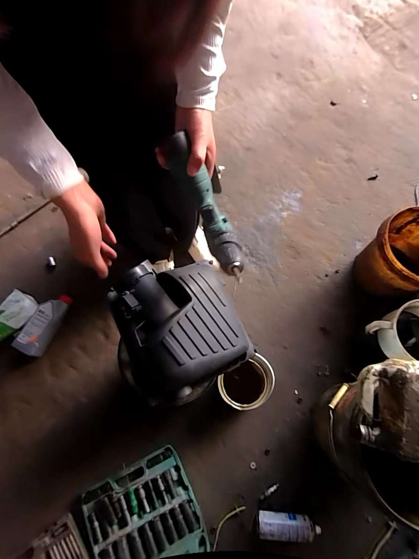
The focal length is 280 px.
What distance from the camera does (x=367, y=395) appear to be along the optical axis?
23.61 inches

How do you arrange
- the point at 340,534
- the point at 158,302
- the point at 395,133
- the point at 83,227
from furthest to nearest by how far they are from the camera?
the point at 395,133
the point at 340,534
the point at 158,302
the point at 83,227

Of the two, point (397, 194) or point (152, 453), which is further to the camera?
point (397, 194)

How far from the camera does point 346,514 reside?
85.1 centimetres

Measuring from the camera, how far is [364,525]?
0.863m

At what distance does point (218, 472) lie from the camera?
36.26 inches

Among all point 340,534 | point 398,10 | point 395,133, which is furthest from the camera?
point 398,10

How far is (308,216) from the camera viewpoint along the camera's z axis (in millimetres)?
1242

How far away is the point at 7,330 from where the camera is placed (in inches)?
41.02

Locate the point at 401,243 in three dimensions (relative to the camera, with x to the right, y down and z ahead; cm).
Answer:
(77.5, -14.6, 114.4)

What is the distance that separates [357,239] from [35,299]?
1.322 metres

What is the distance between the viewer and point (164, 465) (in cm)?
91.6

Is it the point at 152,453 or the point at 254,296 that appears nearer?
the point at 152,453

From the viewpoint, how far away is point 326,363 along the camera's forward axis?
103.5 cm

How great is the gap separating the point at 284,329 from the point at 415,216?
59.9 centimetres

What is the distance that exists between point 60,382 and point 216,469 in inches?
24.30

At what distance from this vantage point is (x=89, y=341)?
42.27 inches

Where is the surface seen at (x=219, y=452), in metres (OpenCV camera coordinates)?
(0.033, 0.576, 0.946)

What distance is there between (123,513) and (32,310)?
0.740m

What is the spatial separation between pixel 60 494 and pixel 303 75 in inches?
81.86

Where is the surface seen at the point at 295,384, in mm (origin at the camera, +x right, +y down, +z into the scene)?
(309, 374, 1017)

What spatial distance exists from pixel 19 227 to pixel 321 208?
1.302 m
